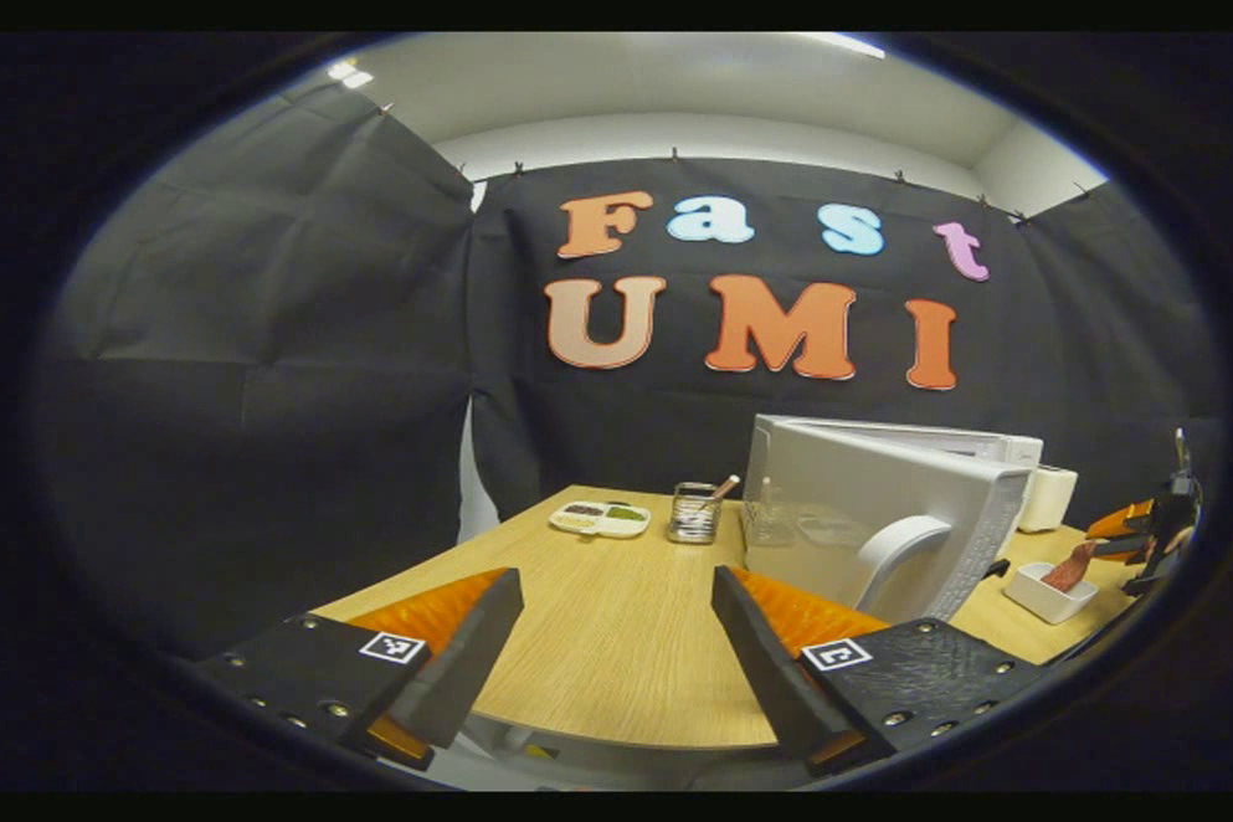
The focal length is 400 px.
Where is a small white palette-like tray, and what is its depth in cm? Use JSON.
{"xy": [599, 519], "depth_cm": 68.2}
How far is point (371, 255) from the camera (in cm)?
77.3
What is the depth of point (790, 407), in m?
0.911
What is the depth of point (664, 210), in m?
1.003
